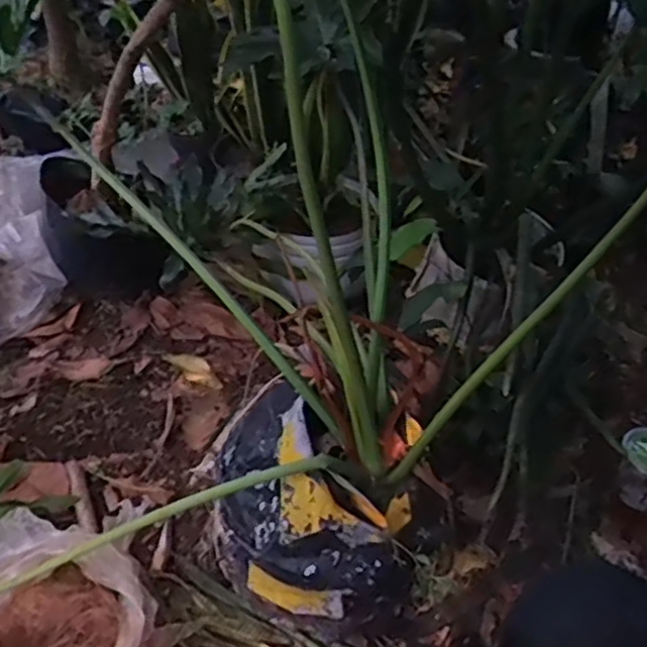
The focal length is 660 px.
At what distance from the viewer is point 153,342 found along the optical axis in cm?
119.1

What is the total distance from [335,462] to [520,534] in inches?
15.48

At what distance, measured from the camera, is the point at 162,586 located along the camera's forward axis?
0.836 metres

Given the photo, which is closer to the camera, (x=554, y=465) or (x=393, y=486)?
(x=393, y=486)

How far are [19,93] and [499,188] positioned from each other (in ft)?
4.172

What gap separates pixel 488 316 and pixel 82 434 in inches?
26.06

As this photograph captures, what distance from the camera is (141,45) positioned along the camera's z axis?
968 millimetres

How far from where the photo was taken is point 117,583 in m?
0.722

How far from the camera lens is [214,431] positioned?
104.7 cm

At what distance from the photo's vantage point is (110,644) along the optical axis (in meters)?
0.701

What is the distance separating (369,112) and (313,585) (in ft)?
2.104

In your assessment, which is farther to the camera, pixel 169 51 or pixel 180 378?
pixel 169 51

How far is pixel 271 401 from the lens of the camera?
74.3cm

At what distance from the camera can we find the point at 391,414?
70.3cm

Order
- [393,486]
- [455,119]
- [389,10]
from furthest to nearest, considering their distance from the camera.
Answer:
[455,119] → [389,10] → [393,486]

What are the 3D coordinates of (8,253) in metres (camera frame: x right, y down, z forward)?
(-0.563, -0.125, 1.198)

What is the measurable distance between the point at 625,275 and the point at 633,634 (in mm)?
971

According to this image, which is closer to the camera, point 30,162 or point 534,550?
point 534,550

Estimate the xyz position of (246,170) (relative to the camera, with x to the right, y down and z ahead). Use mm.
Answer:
(-155, -311, 1327)

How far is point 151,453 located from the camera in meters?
1.004

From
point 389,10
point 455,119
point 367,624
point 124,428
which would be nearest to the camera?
point 367,624

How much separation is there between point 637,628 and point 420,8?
1132mm

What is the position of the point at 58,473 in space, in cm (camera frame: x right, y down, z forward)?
(-37.2, 21.1, 94.8)
